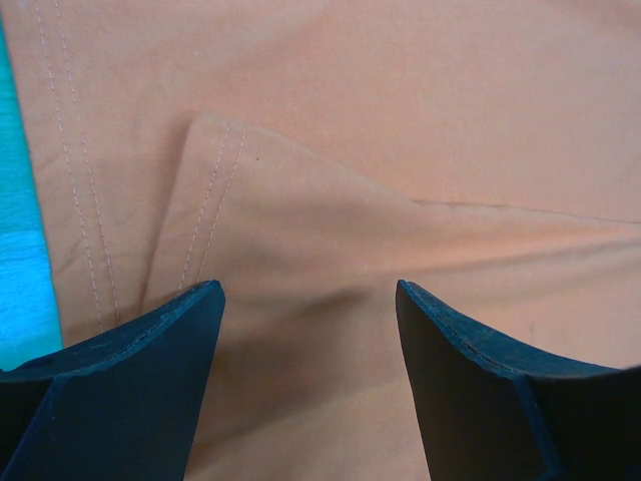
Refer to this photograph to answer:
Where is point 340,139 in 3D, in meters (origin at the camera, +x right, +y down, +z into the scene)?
(0.008, -0.049, 0.181)

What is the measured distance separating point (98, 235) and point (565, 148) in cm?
25.1

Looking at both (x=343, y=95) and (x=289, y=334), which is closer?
(x=289, y=334)

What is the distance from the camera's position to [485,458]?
7.3cm

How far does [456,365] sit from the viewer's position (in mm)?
87

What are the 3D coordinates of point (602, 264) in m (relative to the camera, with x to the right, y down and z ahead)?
(0.167, 0.011, 0.233)

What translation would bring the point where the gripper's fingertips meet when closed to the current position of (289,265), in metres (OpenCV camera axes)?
(-0.008, -0.008, 0.012)

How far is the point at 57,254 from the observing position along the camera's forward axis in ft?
0.446

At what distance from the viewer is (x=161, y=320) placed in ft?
0.338

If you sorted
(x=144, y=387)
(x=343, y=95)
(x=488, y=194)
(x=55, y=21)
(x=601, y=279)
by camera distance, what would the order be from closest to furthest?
(x=144, y=387), (x=55, y=21), (x=343, y=95), (x=488, y=194), (x=601, y=279)

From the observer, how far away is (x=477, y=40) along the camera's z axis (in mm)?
215

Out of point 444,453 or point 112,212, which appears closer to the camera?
point 444,453

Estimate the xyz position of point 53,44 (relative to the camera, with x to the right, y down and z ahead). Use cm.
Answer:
(-9.8, -7.3, 14.1)

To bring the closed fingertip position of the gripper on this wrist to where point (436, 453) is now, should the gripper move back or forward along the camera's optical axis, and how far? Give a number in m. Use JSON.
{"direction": "back", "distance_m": 0.046}

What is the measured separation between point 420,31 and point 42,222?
0.192m

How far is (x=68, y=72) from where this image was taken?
142 millimetres

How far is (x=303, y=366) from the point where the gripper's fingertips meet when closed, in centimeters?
3.5

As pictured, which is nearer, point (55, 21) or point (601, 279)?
point (55, 21)

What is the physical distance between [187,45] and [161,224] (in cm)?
7.5

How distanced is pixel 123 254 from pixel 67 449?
89mm

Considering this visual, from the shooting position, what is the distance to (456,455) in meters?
0.088

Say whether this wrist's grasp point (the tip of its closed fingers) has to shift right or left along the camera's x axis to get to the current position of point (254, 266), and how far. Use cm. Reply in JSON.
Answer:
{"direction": "left", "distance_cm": 2.1}

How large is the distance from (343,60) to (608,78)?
191 millimetres

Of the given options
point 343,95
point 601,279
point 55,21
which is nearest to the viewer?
point 55,21

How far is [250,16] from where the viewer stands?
16.8 cm

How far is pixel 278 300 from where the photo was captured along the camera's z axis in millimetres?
159

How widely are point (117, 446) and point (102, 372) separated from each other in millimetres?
17
